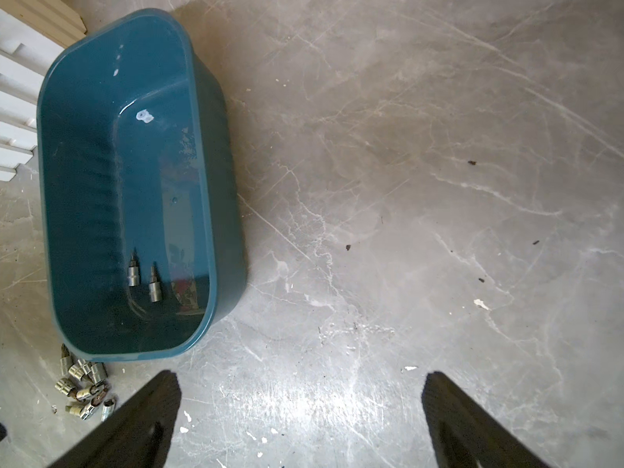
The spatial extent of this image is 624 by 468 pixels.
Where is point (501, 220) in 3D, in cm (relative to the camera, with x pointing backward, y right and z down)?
(-19.9, 13.5, -0.9)

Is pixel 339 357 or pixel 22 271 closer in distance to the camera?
pixel 339 357

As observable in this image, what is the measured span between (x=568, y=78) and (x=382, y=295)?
0.19 meters

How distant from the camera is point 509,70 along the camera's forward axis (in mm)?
201

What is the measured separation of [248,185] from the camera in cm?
24.4

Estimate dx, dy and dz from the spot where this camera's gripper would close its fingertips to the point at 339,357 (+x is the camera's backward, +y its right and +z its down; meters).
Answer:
(-0.126, 0.028, 0.045)

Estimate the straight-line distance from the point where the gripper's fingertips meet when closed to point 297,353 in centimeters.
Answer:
14.2

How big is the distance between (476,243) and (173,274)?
267 mm

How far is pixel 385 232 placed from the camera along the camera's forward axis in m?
0.22

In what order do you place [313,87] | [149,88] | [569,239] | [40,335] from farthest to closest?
[40,335] > [149,88] > [313,87] > [569,239]

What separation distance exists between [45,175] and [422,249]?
12.69 inches

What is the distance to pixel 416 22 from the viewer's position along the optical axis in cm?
21.7

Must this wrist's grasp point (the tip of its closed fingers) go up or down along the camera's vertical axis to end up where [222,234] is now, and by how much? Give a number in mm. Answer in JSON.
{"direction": "up", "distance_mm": 50}

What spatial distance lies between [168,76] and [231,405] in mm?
303

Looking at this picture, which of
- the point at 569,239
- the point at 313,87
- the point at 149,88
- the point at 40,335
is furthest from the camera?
the point at 40,335

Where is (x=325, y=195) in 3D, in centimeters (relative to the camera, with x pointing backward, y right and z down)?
(-22.8, 1.1, -3.1)

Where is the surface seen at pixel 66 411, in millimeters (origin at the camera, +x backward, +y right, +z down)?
(-286, -287, 193)

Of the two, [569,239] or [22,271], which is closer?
[569,239]

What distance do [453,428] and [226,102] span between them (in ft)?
0.90

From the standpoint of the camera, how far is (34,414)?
0.976 feet

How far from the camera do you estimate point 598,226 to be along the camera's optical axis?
0.613 feet

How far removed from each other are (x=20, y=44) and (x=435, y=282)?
0.41 meters

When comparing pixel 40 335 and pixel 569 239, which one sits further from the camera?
pixel 40 335

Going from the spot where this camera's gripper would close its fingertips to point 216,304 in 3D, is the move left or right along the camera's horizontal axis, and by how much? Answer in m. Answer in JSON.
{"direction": "left", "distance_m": 0.059}

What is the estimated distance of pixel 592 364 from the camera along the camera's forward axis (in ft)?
0.61

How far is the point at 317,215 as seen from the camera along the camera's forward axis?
229 mm

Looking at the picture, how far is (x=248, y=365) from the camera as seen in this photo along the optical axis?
9.40 inches
